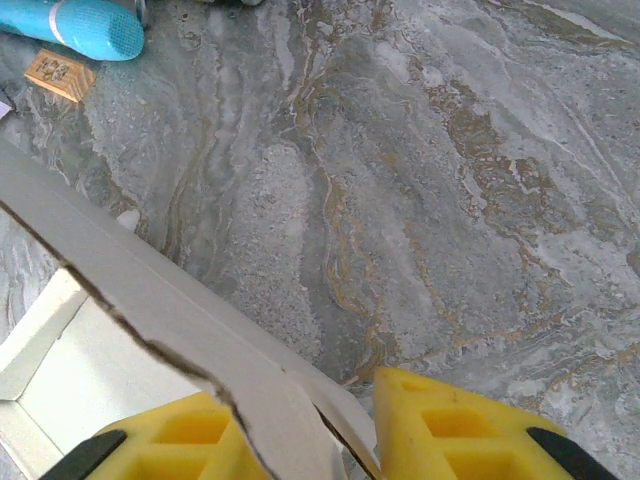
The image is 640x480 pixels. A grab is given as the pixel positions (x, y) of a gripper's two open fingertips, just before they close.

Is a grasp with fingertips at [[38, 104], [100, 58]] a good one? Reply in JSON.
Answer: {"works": true}

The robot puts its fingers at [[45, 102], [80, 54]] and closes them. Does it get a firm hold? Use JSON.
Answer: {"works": true}

